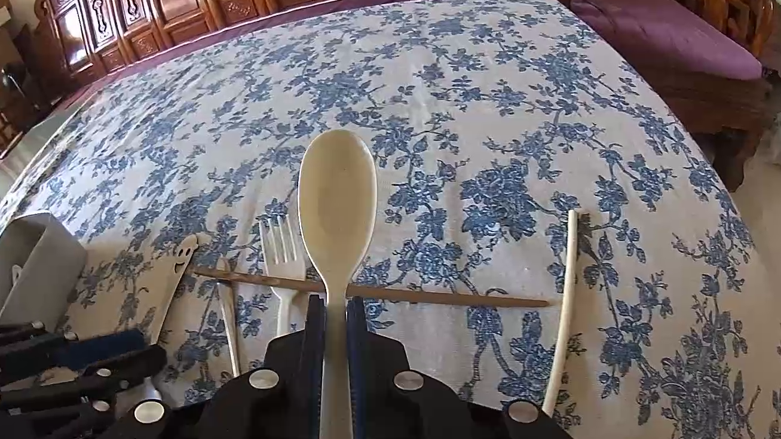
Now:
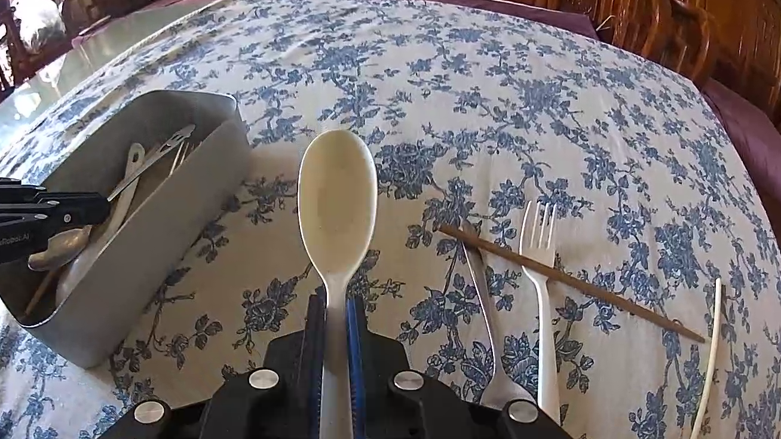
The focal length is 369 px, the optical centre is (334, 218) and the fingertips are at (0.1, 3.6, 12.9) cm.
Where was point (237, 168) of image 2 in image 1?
[68, 266]
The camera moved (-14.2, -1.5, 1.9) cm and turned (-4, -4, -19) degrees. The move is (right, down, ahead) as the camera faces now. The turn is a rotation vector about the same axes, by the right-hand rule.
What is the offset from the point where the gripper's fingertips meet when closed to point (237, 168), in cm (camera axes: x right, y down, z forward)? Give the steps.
Match in image 1: (68, 266)
Lens distortion: too large to triangulate
Estimated depth ≈ 25.6 cm
Right of the camera ≈ -7.0 cm
Down from the camera ≈ -3.6 cm
Offset = (right, down, depth) - fingertips = (-7.0, -3.6, 25.6) - (0.1, 3.6, 12.9) = (-7.1, -7.2, 12.7) cm
Between the fingers? no
